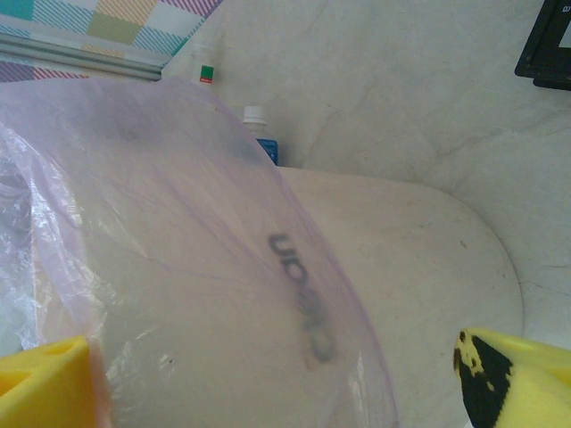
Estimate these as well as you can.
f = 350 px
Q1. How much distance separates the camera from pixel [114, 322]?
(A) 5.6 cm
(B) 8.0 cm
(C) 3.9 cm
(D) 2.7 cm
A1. B

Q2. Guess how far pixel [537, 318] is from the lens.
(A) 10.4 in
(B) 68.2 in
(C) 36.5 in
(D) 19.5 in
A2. A

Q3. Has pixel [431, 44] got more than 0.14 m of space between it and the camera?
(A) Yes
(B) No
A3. A

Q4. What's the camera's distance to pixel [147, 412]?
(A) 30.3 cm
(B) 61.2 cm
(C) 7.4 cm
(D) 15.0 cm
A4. C

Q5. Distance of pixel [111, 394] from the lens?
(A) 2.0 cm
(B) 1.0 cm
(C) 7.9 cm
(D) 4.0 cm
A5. C

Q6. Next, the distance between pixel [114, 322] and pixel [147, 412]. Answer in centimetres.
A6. 2.1 cm

